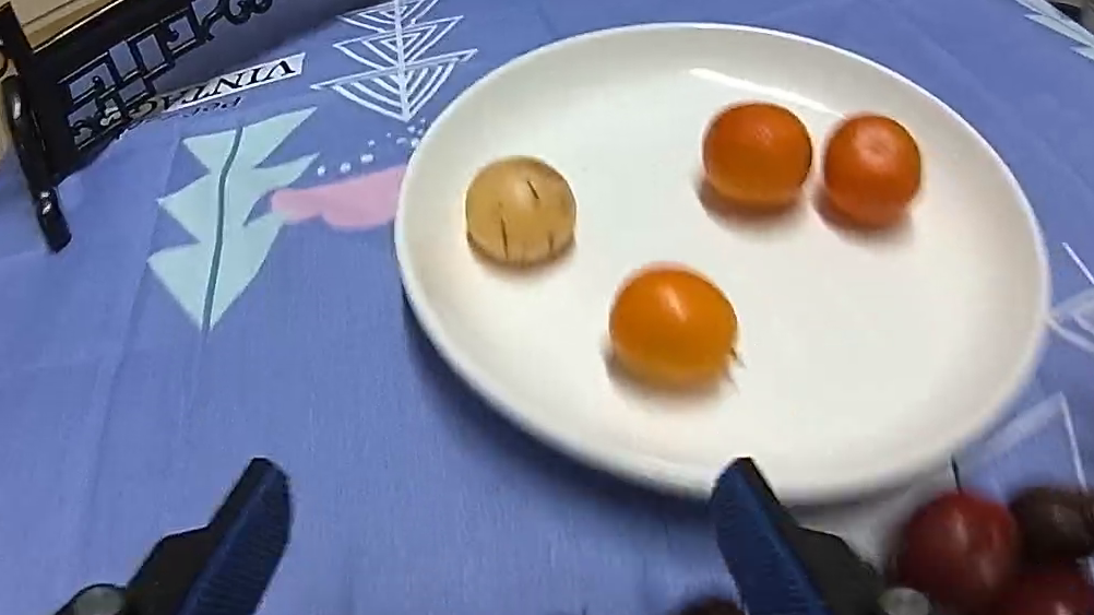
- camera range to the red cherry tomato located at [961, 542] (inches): 5
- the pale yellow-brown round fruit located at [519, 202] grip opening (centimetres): 4
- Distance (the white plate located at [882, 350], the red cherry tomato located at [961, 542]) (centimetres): 9
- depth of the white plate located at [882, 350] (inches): 8
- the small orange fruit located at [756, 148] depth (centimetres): 24
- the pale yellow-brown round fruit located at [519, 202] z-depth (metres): 0.24
